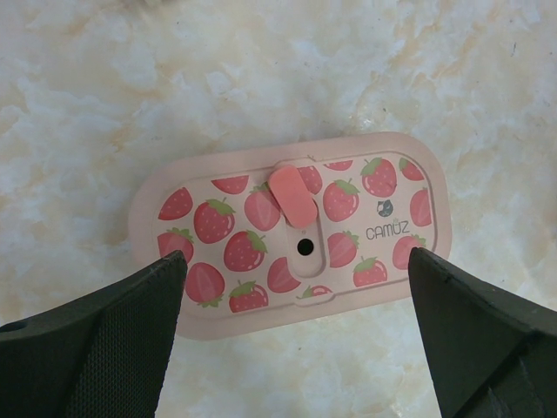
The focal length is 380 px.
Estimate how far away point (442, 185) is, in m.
0.23
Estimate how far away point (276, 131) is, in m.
0.26
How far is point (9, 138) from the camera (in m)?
0.23
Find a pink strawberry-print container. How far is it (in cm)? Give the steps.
Position in the image: (276, 274)
Endpoints: (137, 260), (447, 203)
Size in the image = sqrt((447 - 137)^2 + (260 - 203)^2) = 315 px
Real size: about 18.4 cm
Depth = focal length * real size / size in the image = 380 * 18.4 / 315 = 22.2 cm
